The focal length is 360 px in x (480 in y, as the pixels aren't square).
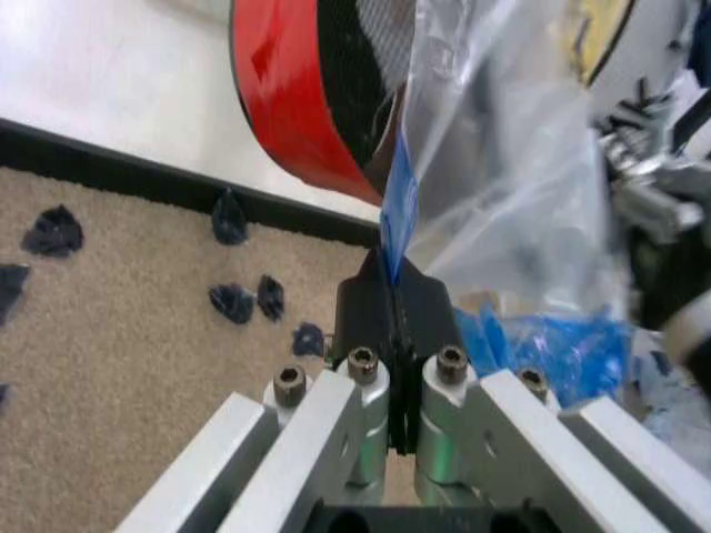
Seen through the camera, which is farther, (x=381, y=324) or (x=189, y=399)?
(x=189, y=399)

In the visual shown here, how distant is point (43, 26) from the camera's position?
0.350 metres

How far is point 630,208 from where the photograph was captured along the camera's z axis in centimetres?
20.7

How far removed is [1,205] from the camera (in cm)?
39.7

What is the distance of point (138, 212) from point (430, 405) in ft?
1.667

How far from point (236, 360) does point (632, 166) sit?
0.426m

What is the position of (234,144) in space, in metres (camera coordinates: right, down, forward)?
(-0.165, -0.130, 0.492)

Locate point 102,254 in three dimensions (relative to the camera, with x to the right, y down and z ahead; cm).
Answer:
(-30.7, -1.5, 43.2)

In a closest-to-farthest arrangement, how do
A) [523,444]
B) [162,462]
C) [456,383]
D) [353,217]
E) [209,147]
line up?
1. [523,444]
2. [456,383]
3. [162,462]
4. [209,147]
5. [353,217]

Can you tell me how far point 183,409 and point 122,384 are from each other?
65 millimetres

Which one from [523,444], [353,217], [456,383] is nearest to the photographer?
[523,444]

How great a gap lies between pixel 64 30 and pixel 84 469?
1.059 feet

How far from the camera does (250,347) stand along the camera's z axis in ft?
1.580

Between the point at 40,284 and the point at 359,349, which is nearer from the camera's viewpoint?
the point at 359,349

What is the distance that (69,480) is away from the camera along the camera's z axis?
1.051 feet

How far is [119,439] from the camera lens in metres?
0.355

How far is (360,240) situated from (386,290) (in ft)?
1.885

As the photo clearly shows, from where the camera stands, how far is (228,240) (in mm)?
536

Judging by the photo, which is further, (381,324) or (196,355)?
(196,355)

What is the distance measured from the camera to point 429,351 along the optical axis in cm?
9.3

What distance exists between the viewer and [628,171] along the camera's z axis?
21.6 cm

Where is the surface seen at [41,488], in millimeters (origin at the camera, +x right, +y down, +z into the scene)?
(-272, 140, 309)

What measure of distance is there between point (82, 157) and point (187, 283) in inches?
6.55
